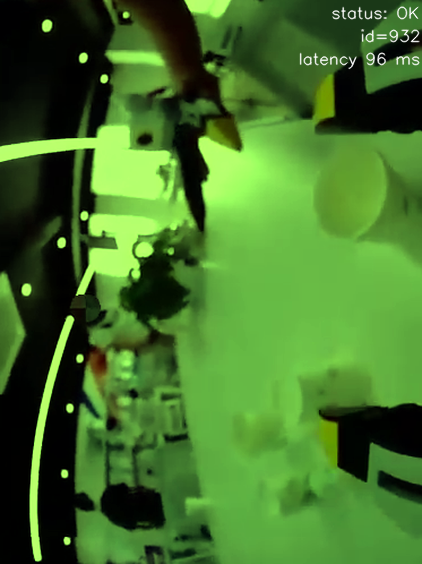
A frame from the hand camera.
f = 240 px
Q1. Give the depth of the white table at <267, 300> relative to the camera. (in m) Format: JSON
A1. {"estimate_m": 0.419}

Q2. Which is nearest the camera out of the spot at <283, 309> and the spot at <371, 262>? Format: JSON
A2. {"estimate": "spot at <371, 262>"}

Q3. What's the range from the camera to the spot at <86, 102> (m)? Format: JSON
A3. {"estimate_m": 2.997}

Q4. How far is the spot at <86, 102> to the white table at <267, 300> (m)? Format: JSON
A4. {"estimate_m": 4.770}

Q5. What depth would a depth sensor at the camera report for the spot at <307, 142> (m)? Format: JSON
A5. {"estimate_m": 0.311}

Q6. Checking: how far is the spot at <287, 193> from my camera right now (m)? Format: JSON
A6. {"estimate_m": 0.368}

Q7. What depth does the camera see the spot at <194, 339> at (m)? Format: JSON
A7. {"estimate_m": 0.980}

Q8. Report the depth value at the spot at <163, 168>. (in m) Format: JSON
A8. {"estimate_m": 3.919}

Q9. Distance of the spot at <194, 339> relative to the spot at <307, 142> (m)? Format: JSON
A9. {"estimate_m": 0.839}

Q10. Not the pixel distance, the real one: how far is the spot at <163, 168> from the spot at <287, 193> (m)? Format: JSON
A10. {"estimate_m": 4.137}

